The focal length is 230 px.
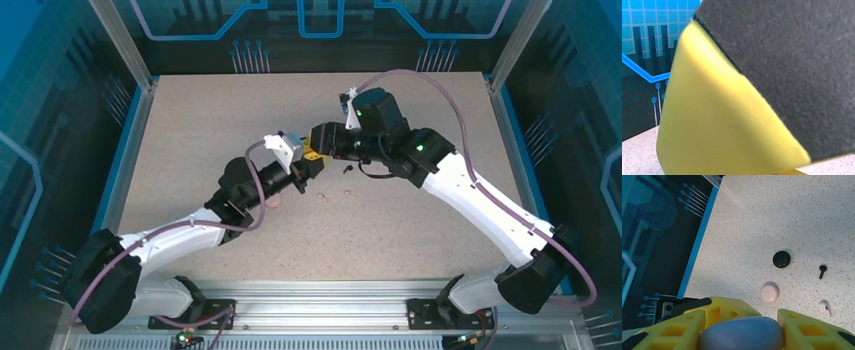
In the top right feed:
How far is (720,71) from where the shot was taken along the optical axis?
0.137 feet

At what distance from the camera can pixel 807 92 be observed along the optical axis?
37 mm

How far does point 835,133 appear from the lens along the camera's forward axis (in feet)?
0.116

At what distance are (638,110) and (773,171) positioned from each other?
2.174ft

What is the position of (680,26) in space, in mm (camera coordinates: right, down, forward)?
(-175, -185, 696)

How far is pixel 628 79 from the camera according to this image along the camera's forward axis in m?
0.594

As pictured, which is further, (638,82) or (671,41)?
(671,41)

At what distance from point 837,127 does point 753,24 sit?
0.022 meters

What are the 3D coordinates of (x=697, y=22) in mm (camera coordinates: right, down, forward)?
(-8, -13, 46)

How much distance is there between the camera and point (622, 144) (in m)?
0.599

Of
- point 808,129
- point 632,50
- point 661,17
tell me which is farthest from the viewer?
point 661,17

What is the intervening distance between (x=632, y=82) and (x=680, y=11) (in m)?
0.250

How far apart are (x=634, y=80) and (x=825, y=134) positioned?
25.27 inches

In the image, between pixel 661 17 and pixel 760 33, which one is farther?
pixel 661 17

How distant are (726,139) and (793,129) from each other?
1.3 cm

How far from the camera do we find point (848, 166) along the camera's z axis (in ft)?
1.820

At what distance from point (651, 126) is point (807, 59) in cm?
71.3

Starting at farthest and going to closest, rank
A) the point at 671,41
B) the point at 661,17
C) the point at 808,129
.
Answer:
the point at 671,41 → the point at 661,17 → the point at 808,129

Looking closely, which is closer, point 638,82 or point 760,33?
point 760,33

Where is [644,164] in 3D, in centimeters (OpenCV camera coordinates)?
(-22.1, 17.9, 52.9)

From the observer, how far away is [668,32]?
66.6cm

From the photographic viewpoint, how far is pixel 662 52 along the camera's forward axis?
2.176ft

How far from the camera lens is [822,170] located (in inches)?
21.19
